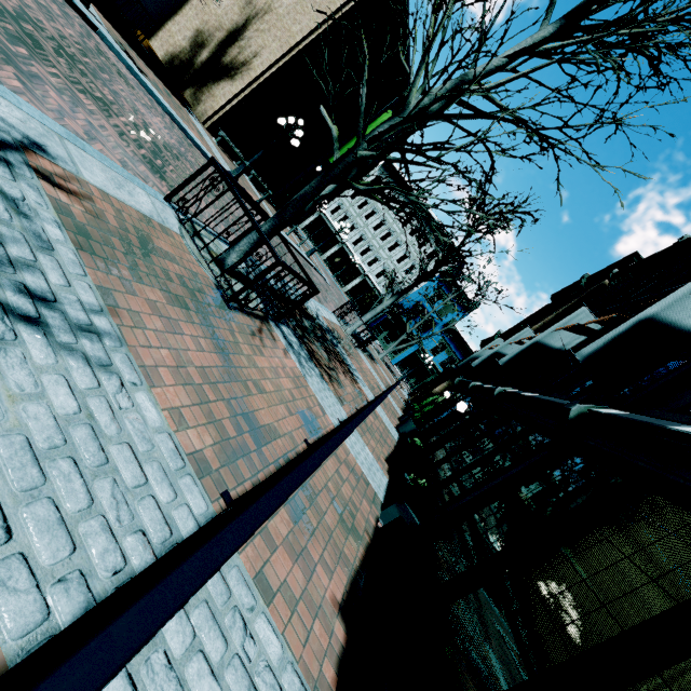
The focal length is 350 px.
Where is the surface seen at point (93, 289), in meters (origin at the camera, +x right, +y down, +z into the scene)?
(-1.99, -0.44, 2.72)

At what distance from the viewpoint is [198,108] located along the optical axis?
663 inches

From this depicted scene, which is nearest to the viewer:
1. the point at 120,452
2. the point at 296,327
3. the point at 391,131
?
the point at 120,452

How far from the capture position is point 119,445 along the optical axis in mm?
2088

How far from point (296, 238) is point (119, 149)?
70.3 feet

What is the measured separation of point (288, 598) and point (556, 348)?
1006 centimetres

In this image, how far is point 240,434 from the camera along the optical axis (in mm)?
3363

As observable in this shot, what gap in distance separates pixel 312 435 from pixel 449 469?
14.7 ft

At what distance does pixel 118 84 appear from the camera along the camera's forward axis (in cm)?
785

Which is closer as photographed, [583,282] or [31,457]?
[31,457]

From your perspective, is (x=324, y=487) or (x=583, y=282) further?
(x=583, y=282)

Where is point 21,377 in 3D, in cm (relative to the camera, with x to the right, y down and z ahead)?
(-171, 17, 182)

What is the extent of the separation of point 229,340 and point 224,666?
3.27 metres

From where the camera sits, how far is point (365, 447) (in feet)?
23.1

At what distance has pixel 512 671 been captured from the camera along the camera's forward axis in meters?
2.69

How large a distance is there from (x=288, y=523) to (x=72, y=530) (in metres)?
1.89

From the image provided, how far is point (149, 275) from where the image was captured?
3664mm

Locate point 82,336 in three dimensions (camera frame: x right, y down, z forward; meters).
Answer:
(-1.79, -0.06, 2.35)

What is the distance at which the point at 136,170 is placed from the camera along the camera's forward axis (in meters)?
5.59

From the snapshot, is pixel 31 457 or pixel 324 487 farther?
pixel 324 487

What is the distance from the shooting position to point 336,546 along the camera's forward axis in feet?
12.0

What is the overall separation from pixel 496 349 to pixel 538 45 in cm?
1206

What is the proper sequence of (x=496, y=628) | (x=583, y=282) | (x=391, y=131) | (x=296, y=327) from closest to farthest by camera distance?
(x=496, y=628), (x=391, y=131), (x=296, y=327), (x=583, y=282)
